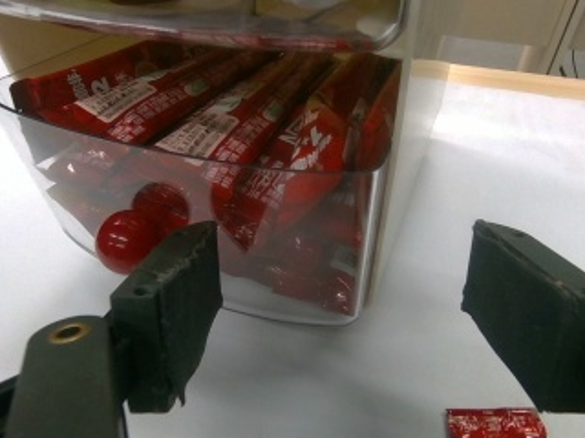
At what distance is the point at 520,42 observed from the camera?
126.9 cm

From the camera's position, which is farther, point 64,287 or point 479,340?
point 64,287

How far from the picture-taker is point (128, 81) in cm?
14.8

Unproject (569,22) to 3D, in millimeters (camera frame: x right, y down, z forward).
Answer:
(861, -611, 1192)

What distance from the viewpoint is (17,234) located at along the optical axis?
0.194 m

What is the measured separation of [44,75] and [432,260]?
162 mm

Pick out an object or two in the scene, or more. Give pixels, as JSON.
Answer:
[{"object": "single red sachet", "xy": [496, 422]}, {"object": "clear plastic drawer", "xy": [196, 219]}]

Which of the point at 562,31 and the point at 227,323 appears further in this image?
the point at 562,31

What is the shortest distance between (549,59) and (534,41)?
0.307 feet

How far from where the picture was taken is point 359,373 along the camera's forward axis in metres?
0.136

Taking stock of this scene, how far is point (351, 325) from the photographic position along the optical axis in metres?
0.150

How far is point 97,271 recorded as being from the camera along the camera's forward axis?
0.175 metres

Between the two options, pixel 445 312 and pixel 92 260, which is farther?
pixel 92 260

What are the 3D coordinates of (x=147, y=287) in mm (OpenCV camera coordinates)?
(-24, 11, 67)

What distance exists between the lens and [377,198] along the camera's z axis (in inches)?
3.95

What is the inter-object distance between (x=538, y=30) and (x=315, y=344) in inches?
58.89

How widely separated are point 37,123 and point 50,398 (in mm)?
83

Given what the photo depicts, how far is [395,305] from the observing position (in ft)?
0.510
